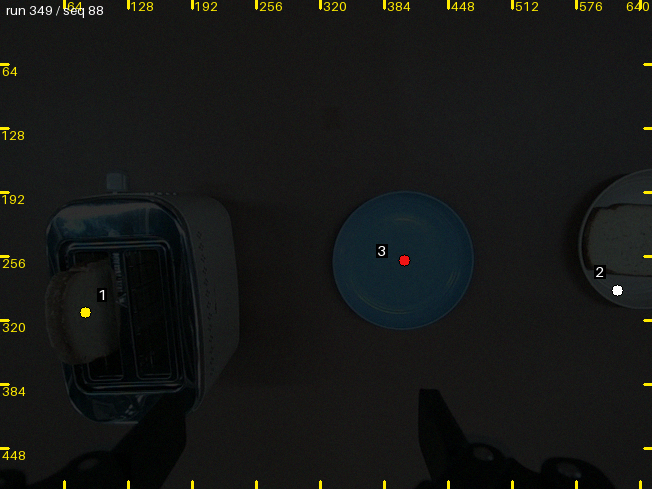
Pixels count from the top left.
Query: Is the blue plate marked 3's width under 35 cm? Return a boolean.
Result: true
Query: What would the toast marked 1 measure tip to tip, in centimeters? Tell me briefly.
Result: Around 9.8 cm, longest side.
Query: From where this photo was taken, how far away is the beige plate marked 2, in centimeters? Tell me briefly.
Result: The camera is 56.8 cm from the beige plate marked 2.
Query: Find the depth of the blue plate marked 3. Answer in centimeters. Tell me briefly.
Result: About 57.3 cm.
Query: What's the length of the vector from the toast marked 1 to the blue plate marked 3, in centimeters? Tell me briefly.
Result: They're about 39.8 cm apart.
